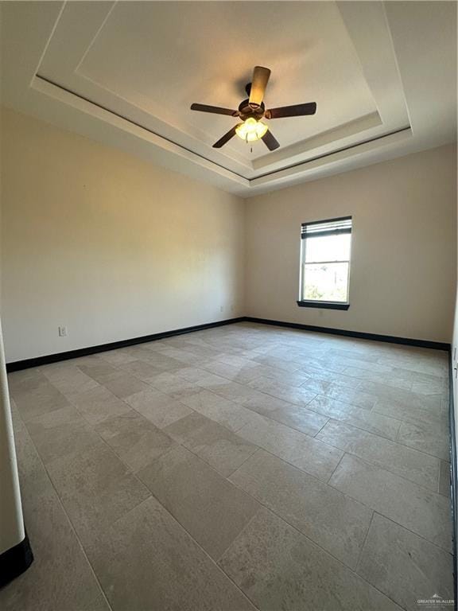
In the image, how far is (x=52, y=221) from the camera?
3.11 m

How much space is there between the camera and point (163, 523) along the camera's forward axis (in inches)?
44.7

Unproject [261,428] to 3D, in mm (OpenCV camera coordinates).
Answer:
(246, 915, 1831)

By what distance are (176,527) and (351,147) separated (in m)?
4.76

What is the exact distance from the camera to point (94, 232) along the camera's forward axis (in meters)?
3.47

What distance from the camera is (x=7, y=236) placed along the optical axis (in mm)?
2799

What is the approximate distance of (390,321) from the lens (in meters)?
4.07

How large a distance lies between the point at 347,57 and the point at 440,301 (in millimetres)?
3302

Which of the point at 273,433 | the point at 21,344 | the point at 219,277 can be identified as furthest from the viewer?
the point at 219,277

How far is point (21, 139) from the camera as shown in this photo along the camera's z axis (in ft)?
9.27

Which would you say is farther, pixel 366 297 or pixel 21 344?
pixel 366 297

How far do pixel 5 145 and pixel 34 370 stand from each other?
257 centimetres

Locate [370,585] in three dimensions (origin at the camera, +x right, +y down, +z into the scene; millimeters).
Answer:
(519, 1023, 900)

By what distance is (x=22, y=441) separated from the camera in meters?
1.68

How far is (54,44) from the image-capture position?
2070mm

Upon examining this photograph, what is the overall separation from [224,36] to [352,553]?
3.45 meters

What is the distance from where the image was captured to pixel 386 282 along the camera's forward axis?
13.4 ft

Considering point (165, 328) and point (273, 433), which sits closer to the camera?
point (273, 433)

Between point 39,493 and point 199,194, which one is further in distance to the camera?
point 199,194

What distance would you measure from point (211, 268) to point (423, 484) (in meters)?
4.48

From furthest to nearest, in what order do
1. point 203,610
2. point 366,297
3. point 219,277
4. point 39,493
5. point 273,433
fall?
point 219,277 → point 366,297 → point 273,433 → point 39,493 → point 203,610

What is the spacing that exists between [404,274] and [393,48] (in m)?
2.87

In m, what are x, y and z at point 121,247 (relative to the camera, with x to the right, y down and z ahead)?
(-1.65, -0.88, 3.77)
